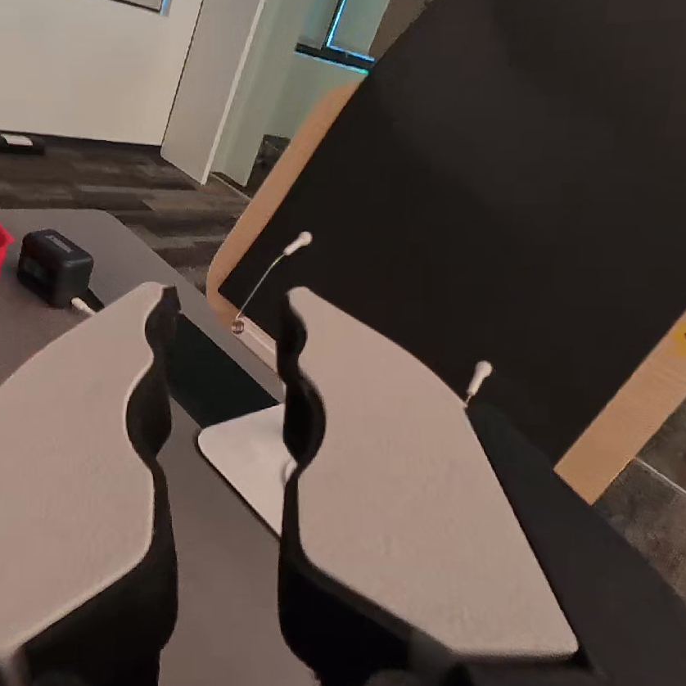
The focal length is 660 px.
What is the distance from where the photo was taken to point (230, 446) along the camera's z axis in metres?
0.61

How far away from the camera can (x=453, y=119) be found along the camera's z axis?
514mm

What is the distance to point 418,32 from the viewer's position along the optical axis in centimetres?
54.3

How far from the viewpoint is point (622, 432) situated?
0.43 m

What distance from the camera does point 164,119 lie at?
12.005 ft

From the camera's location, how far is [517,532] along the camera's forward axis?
0.08 metres
